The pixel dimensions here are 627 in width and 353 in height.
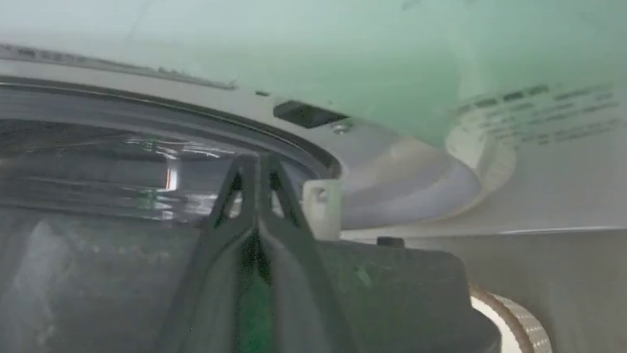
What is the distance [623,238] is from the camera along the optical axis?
0.482 m

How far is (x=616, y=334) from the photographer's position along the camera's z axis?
0.476 m

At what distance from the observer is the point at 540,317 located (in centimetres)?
51.7

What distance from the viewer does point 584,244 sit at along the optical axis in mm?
503

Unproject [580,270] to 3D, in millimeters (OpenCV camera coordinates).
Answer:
(299, 105, 501)

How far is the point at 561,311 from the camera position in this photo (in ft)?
1.661

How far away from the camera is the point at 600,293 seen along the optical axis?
48.9 cm

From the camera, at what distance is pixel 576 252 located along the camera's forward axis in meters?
0.506

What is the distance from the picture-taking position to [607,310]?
48.3 cm

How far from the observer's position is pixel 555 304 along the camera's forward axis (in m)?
0.511
